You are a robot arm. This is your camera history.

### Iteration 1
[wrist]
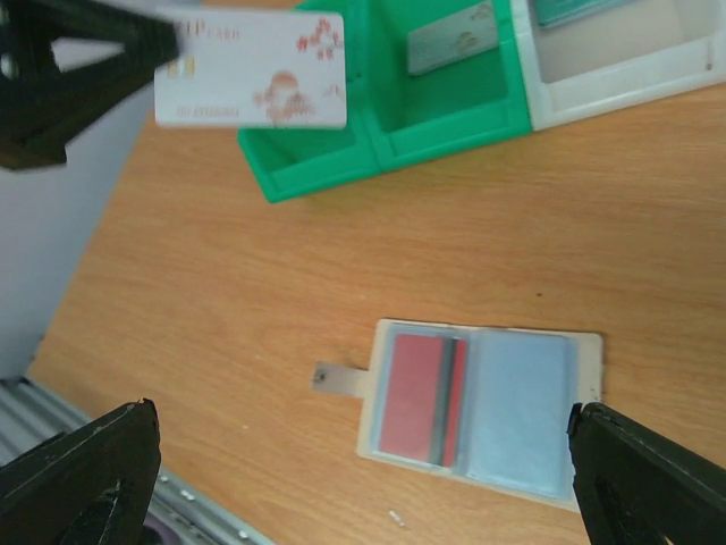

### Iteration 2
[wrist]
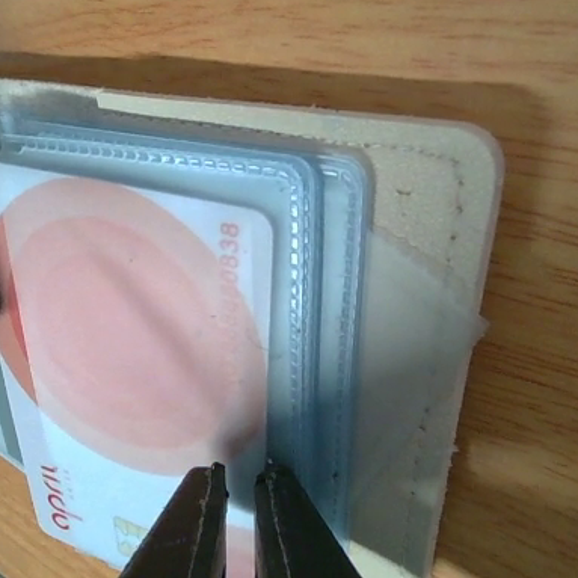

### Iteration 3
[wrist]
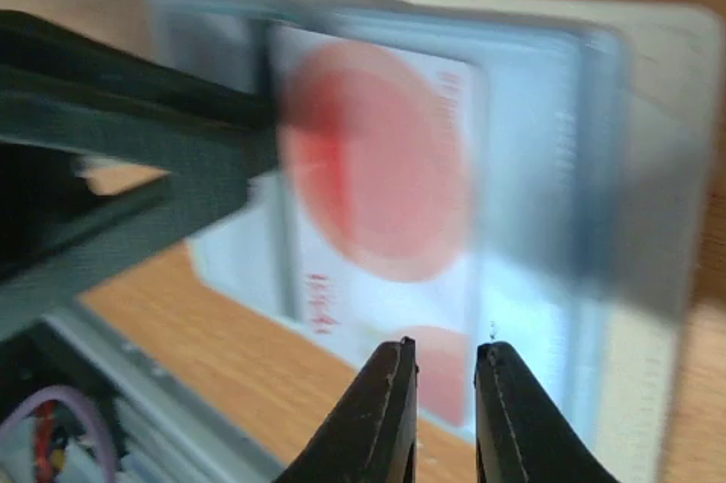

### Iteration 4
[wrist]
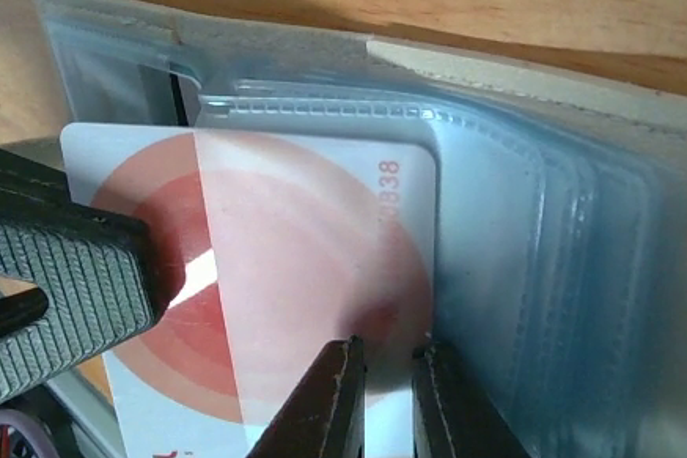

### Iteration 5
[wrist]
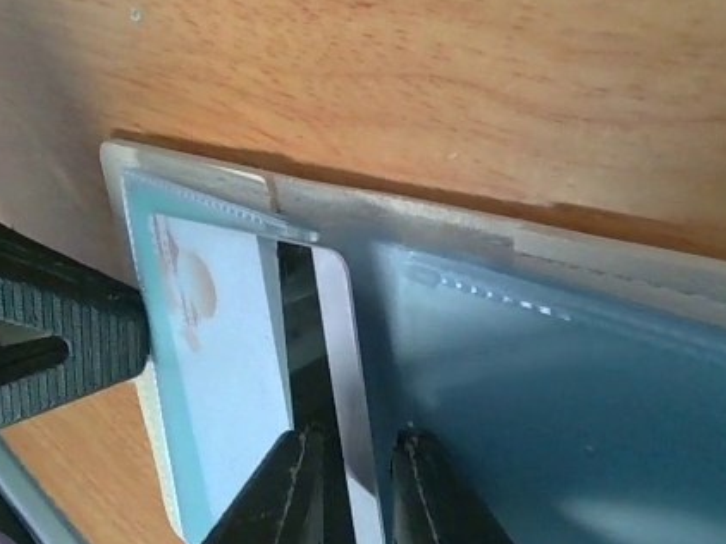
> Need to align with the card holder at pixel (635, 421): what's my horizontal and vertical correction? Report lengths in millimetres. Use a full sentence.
Aiming the tool tip at the card holder at pixel (635, 421) without moving forward requires 30 mm right and 21 mm up.
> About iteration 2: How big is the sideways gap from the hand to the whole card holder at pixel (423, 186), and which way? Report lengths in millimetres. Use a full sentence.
Compared with the fingertips, the whole card holder at pixel (423, 186) sits off to the side by 20 mm right.
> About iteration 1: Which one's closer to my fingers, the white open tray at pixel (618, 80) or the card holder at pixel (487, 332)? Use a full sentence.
Of the card holder at pixel (487, 332) and the white open tray at pixel (618, 80), the fingertips are closer to the card holder.
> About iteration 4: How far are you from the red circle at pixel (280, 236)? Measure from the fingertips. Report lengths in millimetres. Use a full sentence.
Measured at the fingertips, my distance to the red circle at pixel (280, 236) is 28 mm.
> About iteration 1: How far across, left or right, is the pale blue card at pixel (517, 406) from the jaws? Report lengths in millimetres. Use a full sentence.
The left-right offset of the pale blue card at pixel (517, 406) with respect to the end effector is 98 mm right.
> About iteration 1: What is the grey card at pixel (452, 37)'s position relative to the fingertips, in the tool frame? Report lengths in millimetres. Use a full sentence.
The displacement from the fingertips to the grey card at pixel (452, 37) in the end-effector frame is 82 mm right, 86 mm up and 395 mm forward.
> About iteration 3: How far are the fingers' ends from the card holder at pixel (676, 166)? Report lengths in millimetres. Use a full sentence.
The card holder at pixel (676, 166) lies roughly 49 mm from the fingertips.
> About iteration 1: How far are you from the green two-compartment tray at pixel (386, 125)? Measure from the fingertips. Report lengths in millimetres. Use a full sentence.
From the fingertips, the distance to the green two-compartment tray at pixel (386, 125) comes to 312 mm.
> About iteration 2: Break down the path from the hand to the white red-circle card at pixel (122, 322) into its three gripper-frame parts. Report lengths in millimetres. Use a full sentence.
I can touch the white red-circle card at pixel (122, 322) with my fingertips by moving 19 mm left, 25 mm up and 12 mm forward.
